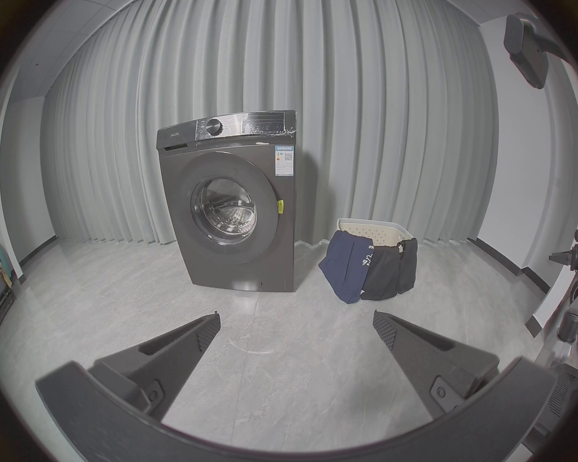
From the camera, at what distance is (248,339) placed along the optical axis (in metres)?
0.597

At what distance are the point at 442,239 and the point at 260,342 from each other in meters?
1.917

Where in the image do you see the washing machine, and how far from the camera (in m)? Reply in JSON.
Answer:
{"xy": [233, 199], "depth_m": 0.725}

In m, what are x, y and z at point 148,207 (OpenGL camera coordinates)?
(-1.195, 0.207, -1.132)

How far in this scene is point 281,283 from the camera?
2.640ft

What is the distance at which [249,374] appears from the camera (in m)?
0.458

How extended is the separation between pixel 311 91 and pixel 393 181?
0.865m

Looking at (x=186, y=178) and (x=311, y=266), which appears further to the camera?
(x=311, y=266)

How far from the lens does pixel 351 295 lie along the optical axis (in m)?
0.712

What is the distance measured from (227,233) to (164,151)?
46.8 cm

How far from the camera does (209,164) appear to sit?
0.570 m

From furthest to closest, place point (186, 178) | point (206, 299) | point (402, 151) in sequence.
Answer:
point (402, 151)
point (206, 299)
point (186, 178)

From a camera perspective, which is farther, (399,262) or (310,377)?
(399,262)

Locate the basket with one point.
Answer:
[374, 235]

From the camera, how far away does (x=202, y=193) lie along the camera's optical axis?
0.665m

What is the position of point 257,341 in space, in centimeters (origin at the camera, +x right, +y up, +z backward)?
(-13.3, -45.5, -59.0)

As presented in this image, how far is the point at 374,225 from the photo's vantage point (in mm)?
876

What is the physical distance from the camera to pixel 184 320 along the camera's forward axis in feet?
2.118

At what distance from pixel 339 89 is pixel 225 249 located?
1.232 metres
